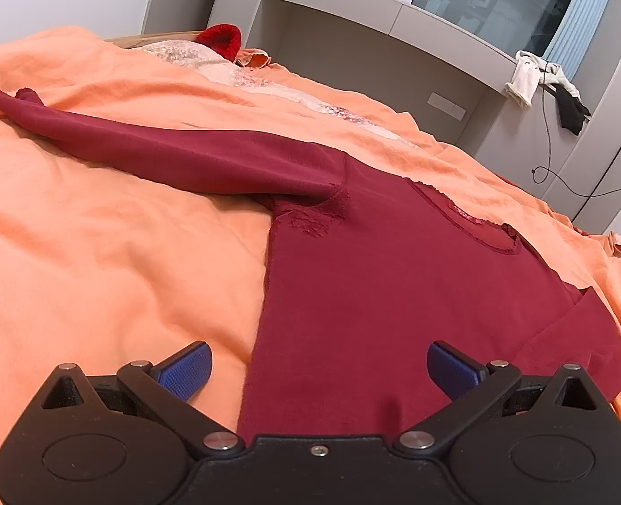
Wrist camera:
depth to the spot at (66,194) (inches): 8
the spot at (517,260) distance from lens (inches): 15
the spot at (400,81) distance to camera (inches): 76
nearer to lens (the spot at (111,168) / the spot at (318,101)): spot at (111,168)
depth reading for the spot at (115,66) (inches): 16
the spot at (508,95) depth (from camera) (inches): 52
